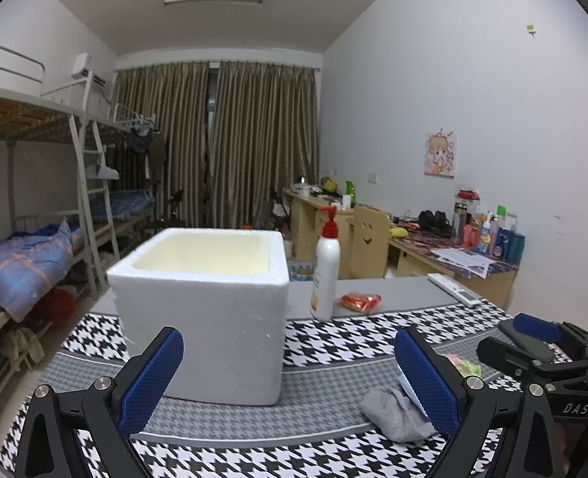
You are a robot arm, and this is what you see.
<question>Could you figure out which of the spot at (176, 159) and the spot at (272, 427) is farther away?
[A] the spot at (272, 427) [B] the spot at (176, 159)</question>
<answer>B</answer>
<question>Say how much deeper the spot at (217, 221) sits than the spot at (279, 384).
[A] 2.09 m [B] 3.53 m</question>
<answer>B</answer>
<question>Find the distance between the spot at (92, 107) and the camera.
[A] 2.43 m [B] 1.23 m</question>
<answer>A</answer>
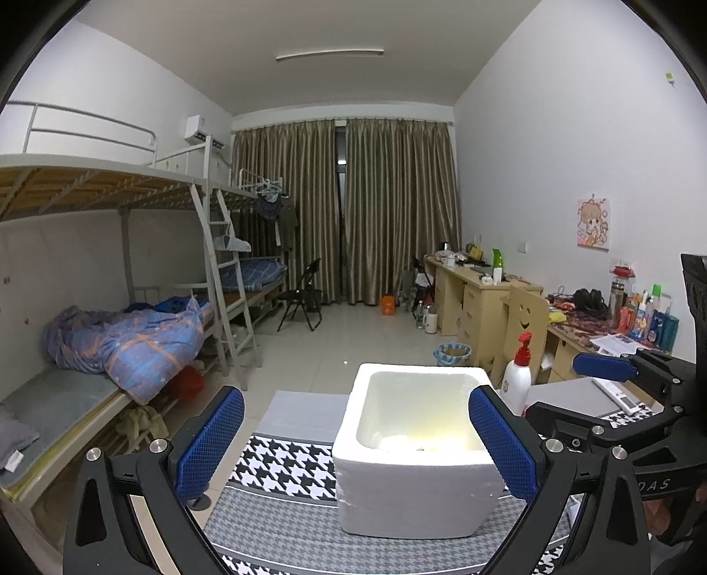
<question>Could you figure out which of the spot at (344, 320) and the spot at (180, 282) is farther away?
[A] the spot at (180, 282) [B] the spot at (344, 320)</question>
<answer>B</answer>
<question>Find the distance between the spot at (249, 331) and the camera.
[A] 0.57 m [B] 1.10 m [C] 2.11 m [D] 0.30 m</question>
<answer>C</answer>
